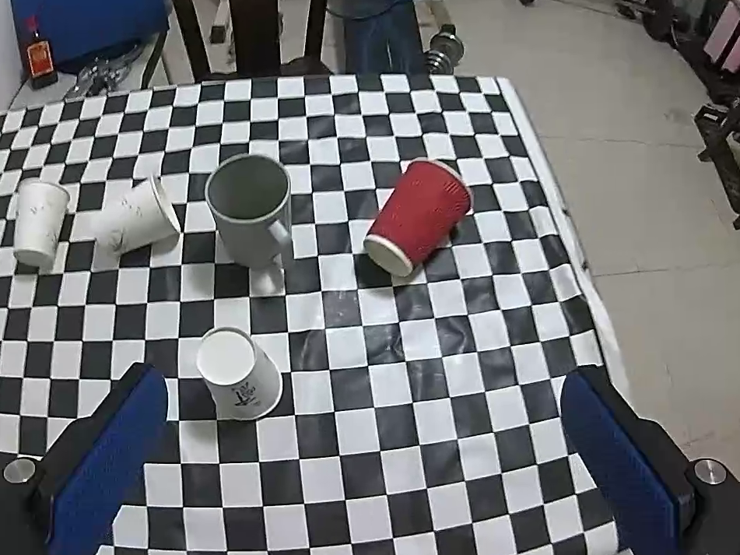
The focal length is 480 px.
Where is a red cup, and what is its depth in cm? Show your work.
Pixel: (429, 199)
Endpoints: (375, 261), (454, 170)
Apparent span = sqrt((454 - 375)^2 + (261 - 170)^2) = 121 px
Physical span ≈ 13.1 cm
Distance from the camera = focal length * physical span / apparent span = 480 * 13.1 / 121 = 52.0 cm
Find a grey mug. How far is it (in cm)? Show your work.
Pixel: (247, 189)
Endpoints: (247, 153), (249, 266)
Apparent span = sqrt((249 - 247)^2 + (266 - 153)^2) = 113 px
Physical span ≈ 12.1 cm
Distance from the camera = focal length * physical span / apparent span = 480 * 12.1 / 113 = 51.4 cm
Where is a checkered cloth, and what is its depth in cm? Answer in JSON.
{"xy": [412, 480], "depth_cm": 41.9}
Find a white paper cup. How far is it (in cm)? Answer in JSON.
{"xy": [143, 217], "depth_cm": 48.7}
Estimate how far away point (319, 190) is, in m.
0.595
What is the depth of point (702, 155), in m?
1.790
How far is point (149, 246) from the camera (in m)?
0.533
